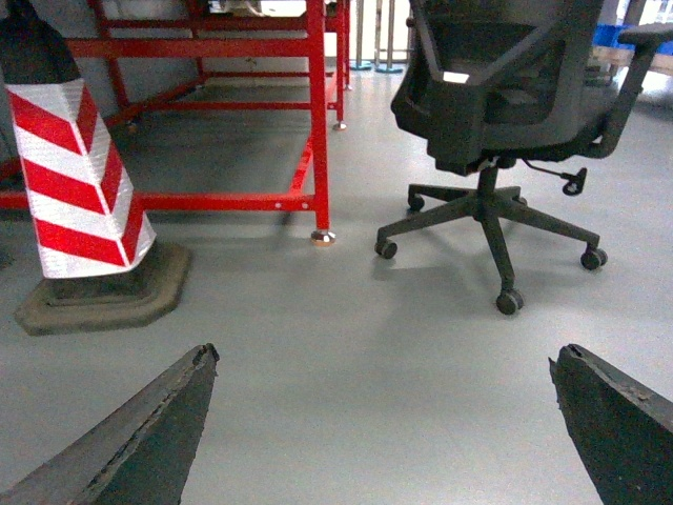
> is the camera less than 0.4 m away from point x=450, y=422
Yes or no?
no
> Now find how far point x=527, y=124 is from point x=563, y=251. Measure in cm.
55.0 cm
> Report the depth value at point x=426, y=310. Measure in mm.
1038 mm
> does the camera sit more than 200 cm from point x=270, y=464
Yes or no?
no
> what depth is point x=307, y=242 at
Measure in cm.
132.7 cm
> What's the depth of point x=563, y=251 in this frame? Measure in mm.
1275 mm
